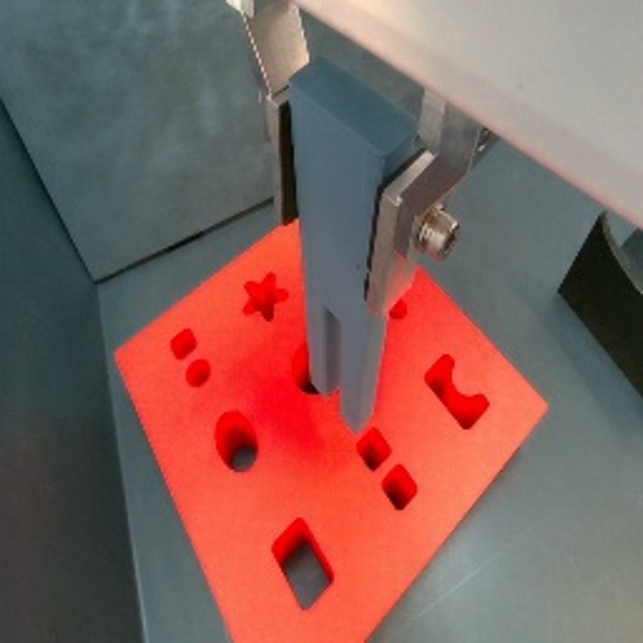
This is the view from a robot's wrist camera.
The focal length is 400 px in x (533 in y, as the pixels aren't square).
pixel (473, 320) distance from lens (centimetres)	36
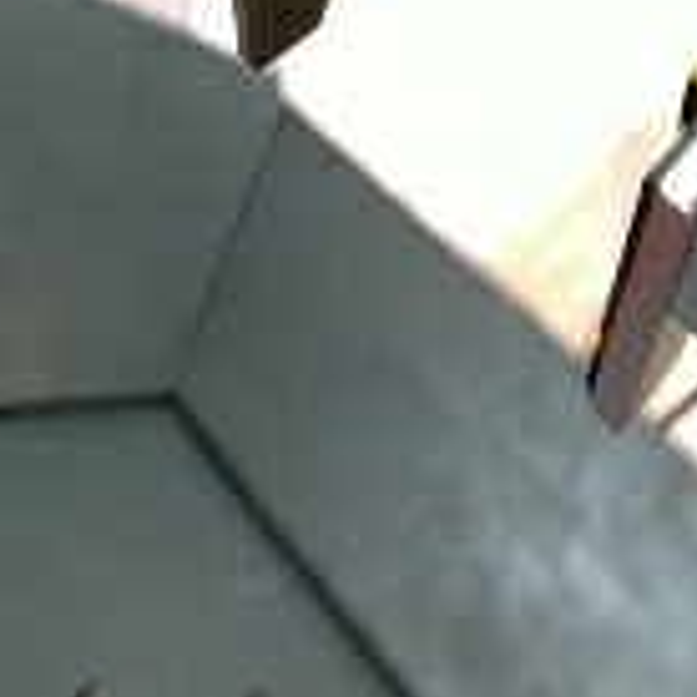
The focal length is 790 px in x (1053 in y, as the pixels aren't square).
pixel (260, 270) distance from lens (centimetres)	59
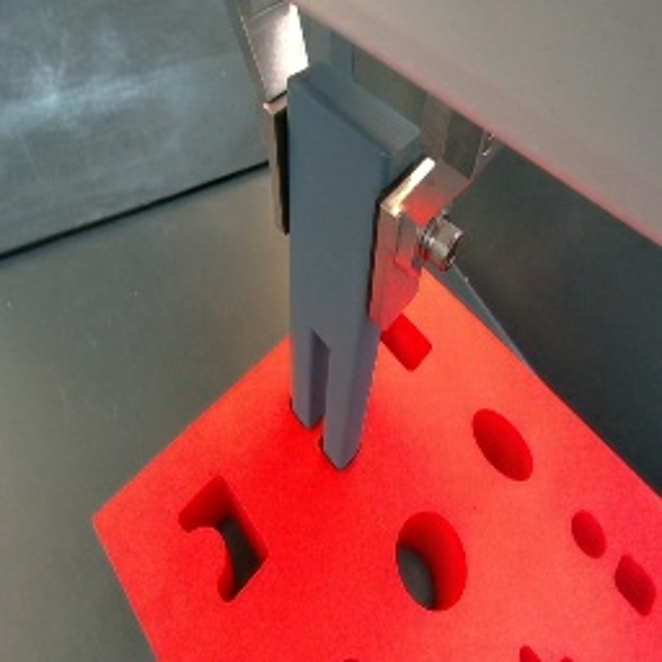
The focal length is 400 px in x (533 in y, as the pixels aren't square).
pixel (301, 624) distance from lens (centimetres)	18
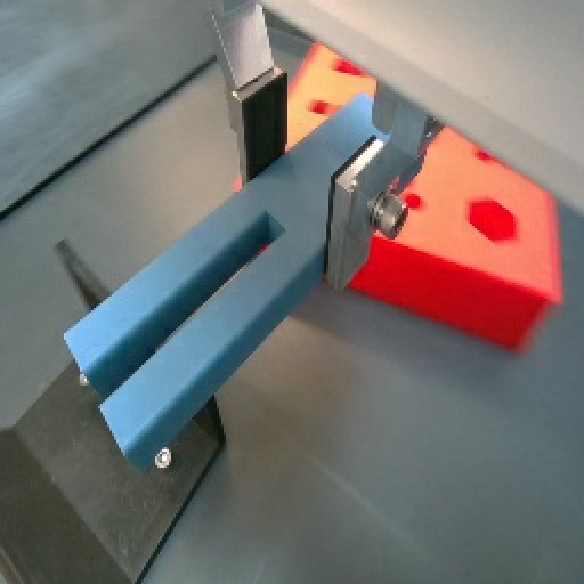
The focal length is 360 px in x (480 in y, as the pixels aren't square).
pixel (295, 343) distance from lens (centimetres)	27
